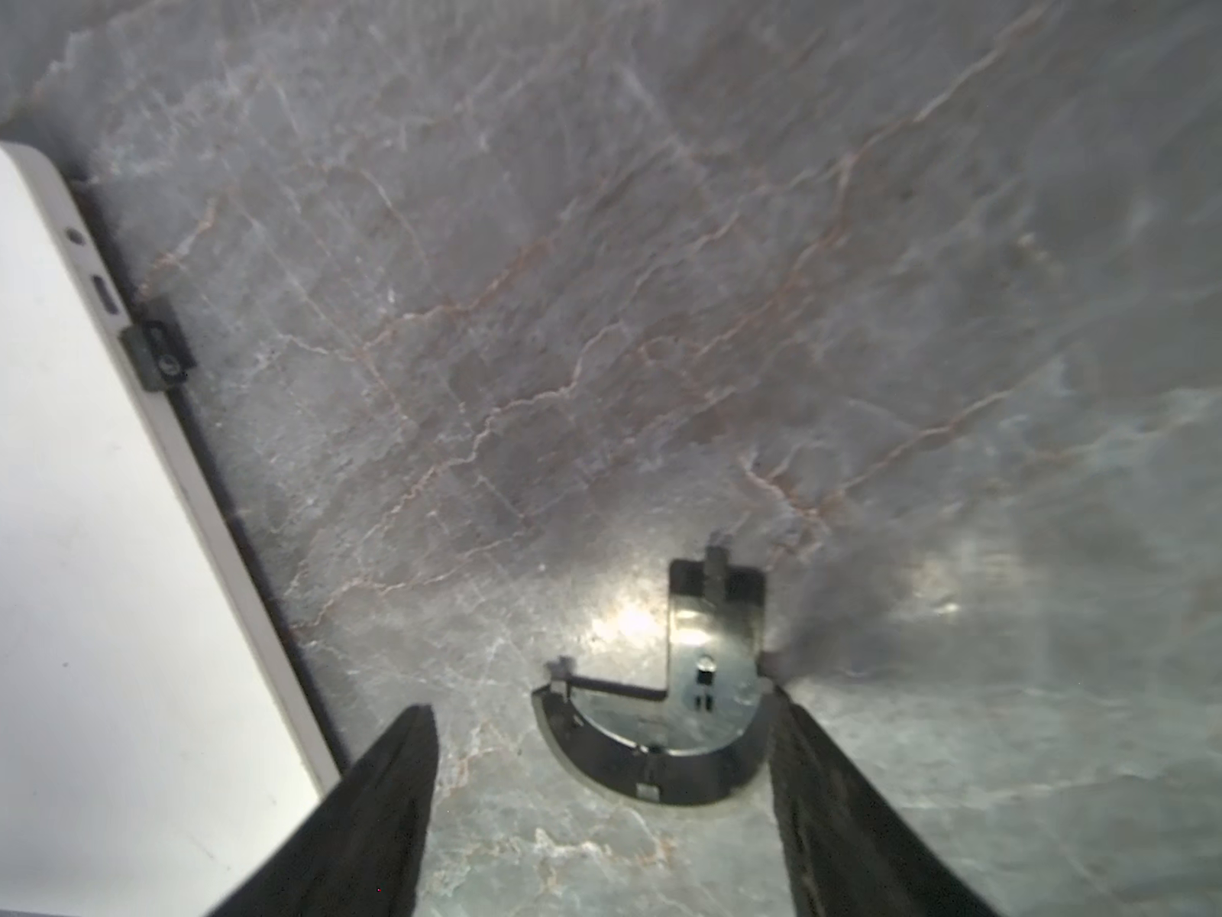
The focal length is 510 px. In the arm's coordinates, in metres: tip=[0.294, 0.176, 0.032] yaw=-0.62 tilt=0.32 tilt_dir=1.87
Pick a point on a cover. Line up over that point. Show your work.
Cover: at (655, 762)
Going straight down, the gripper lands at: (626, 663)
Offset right in the image: about 0.008 m
Offset up in the image: about -0.023 m
Image right, in the arm's axes = (cos(yaw), sin(yaw)) = (cos(-0.62), sin(-0.62)) = (0.814, -0.581)
Image up, in the arm's axes = (-sin(yaw), cos(yaw)) = (0.581, 0.814)
Move = offset right * image right + offset up * image up = 0.008 * (0.814, -0.581) + (-0.023) * (0.581, 0.814) = (-0.007, -0.023) m
Target = tip + move = (0.294, 0.176) + (-0.007, -0.023) = (0.287, 0.153) m
Length of the move = sqrt((-0.007)^2 + (-0.023)^2) = 0.024 m
Already lined up (within 0.02 m)? 0.024 >= 0.02, so no
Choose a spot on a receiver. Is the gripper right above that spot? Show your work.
Receiver: at (159, 355)
Going straight down, the gripper lands at: (626, 663)
Offset right in the image: about -0.111 m
Offset up in the image: about 0.061 m
Image right, in the arm's axes = (cos(yaw), sin(yaw)) = (cos(-0.62), sin(-0.62)) = (0.814, -0.581)
Image up, in the arm's axes = (-sin(yaw), cos(yaw)) = (0.581, 0.814)
Move = offset right * image right + offset up * image up = -0.111 * (0.814, -0.581) + 0.061 * (0.581, 0.814) = (-0.055, 0.114) m
Target = tip + move = (0.294, 0.176) + (-0.055, 0.114) = (0.239, 0.290) m
Length of the move = sqrt((-0.055)^2 + 0.114^2) = 0.127 m
Lined up (within 0.02 m)? 0.127 >= 0.02, so no
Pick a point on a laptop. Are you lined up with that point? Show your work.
Laptop: at (20, 516)
Going straight down, the gripper lands at: (626, 663)
Offset right in the image: about -0.167 m
Offset up in the image: about 0.019 m
Image right, in the arm's axes = (cos(yaw), sin(yaw)) = (cos(-0.62), sin(-0.62)) = (0.814, -0.581)
Image up, in the arm's axes = (-sin(yaw), cos(yaw)) = (0.581, 0.814)
Move = offset right * image right + offset up * image up = -0.167 * (0.814, -0.581) + 0.019 * (0.581, 0.814) = (-0.125, 0.112) m
Target = tip + move = (0.294, 0.176) + (-0.125, 0.112) = (0.169, 0.288) m
Length of the move = sqrt((-0.125)^2 + 0.112^2) = 0.168 m
Lined up (within 0.02 m)? 0.168 >= 0.02, so no
